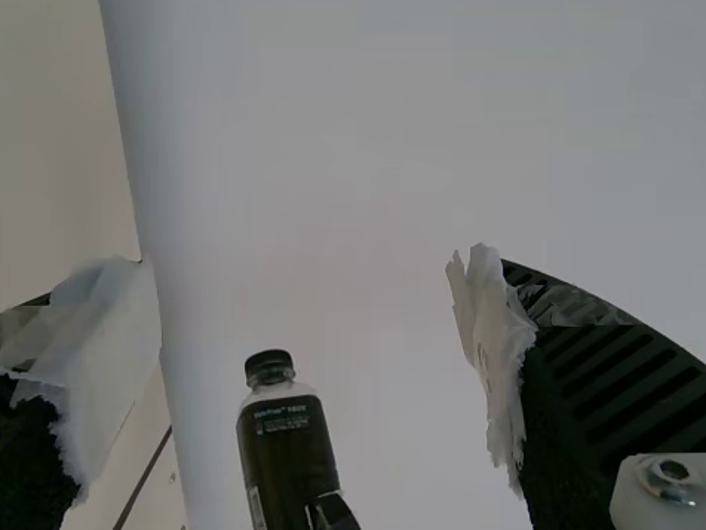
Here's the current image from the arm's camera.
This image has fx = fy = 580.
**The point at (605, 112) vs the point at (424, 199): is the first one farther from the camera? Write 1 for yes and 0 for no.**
0

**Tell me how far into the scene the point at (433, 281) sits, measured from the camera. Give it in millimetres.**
613mm.

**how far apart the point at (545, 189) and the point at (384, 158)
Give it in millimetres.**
153mm.

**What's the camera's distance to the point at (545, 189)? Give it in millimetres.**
529mm.

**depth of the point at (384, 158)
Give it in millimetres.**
560mm.

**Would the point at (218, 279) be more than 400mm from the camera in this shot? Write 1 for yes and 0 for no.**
1

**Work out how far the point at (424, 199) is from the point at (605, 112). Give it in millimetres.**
178mm.

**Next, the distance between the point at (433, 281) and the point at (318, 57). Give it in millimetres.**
254mm.

